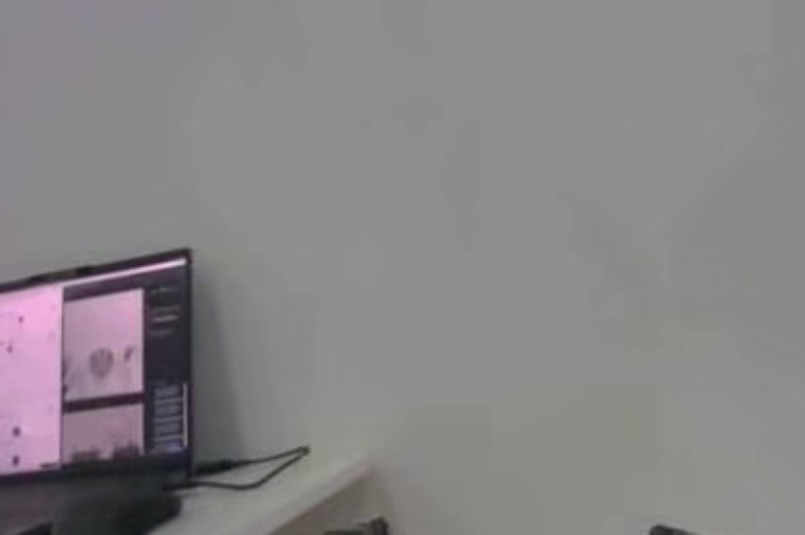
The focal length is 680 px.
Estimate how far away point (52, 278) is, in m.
0.80
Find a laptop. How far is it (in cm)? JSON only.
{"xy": [40, 402], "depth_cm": 78.3}
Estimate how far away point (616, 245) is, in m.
0.66
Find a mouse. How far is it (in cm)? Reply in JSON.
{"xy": [112, 523], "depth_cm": 49.1}
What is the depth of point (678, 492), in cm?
66.2
